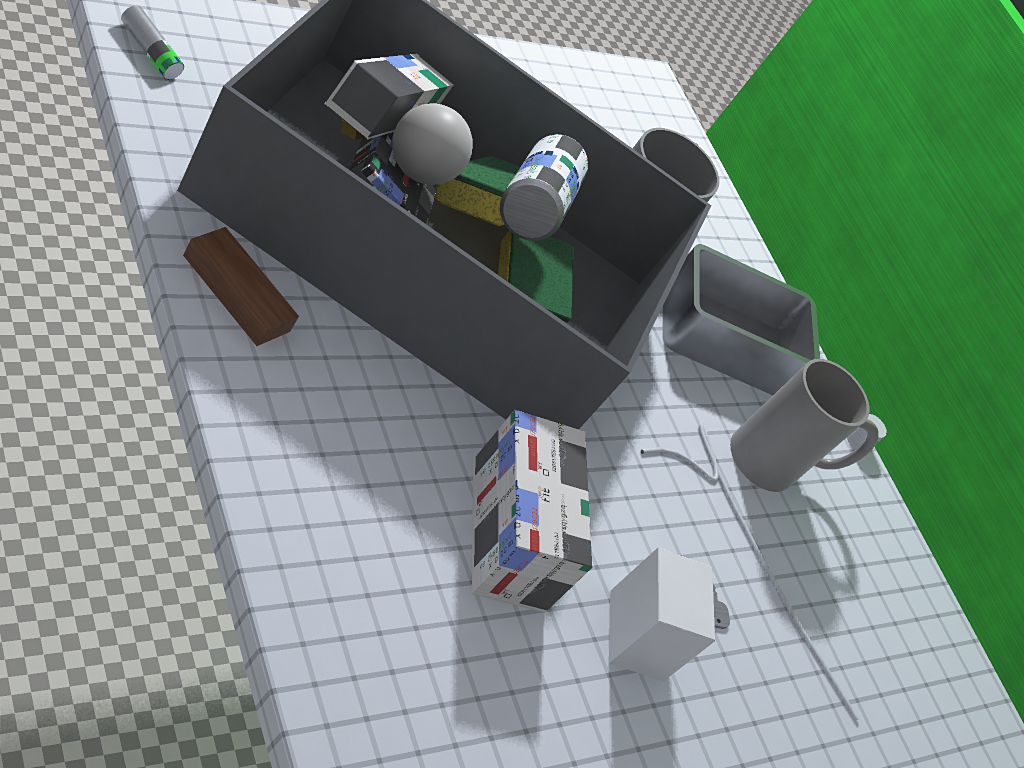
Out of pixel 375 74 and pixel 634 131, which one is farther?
pixel 634 131

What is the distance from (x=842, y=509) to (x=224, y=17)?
0.74 m

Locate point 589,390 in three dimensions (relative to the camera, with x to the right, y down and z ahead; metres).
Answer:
(0.062, 0.005, 1.092)

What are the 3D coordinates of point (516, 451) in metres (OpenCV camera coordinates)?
(0.003, 0.050, 1.026)

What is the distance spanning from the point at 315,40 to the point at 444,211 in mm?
189

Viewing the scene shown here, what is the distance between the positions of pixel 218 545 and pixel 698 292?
53.2 centimetres

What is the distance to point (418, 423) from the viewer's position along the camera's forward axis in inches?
43.18

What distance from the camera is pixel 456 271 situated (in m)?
1.07

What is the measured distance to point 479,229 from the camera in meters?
1.27

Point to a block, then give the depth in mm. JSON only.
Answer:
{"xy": [661, 615], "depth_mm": 1001}

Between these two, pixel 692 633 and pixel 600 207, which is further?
pixel 600 207

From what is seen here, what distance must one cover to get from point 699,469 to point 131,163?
1.802 feet

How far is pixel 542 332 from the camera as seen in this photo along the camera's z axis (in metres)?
1.07

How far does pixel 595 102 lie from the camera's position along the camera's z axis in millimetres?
1485

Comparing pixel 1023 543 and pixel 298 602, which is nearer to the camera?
pixel 298 602

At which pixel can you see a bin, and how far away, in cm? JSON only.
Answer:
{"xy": [744, 309], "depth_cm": 137.9}

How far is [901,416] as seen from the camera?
152.5 cm

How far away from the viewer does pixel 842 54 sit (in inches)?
62.35

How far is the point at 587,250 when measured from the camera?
1323 mm
